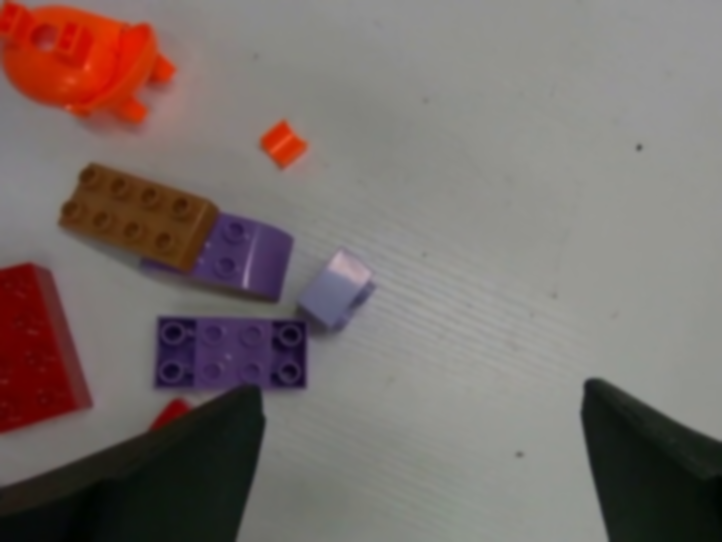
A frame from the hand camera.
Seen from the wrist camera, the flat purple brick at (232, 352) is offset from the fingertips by 84 mm to the left.
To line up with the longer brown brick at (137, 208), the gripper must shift left.
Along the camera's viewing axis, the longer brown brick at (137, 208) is 232 mm out.
